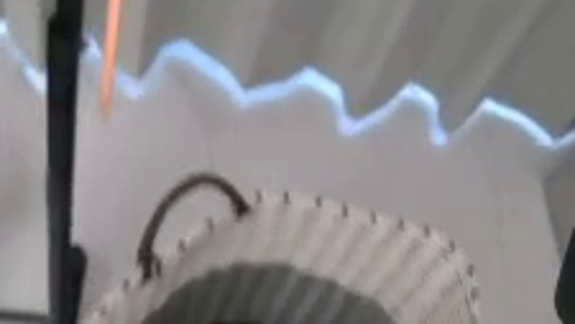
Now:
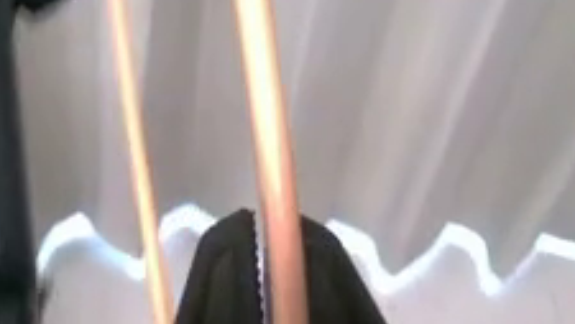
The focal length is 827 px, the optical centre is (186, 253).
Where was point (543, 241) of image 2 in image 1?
[486, 103]
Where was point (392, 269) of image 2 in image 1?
[355, 115]
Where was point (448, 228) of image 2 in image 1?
[407, 86]
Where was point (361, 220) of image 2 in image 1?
[332, 70]
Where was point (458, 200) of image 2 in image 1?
[418, 65]
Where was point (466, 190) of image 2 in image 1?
[426, 57]
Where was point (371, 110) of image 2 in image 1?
out of view
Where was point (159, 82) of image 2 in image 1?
out of view
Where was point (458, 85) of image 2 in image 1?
out of view
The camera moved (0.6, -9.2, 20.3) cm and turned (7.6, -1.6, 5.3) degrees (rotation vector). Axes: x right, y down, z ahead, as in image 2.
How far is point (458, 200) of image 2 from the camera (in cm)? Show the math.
In image 1: (418, 65)
Lens distortion: small
Without the rotation = (418, 65) rotated by (-7.6, 1.6, -5.3) degrees = (424, 155)
Shift in y = 155 - 200 = -45 px
Pixels from centre = 155 - 253 = -98 px
Depth = (focal length · move down - pixels from centre · move ahead) / shift = (827 · (-9.2) - (-98) · 20.3) / (-45) = (-7608.4 - (-1989.4)) / (-45) = -5619 / (-45) = 124.9 cm
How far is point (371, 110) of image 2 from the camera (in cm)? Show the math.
In image 1: out of view, so can't triangulate
Depth by eye ≈ 112.0 cm
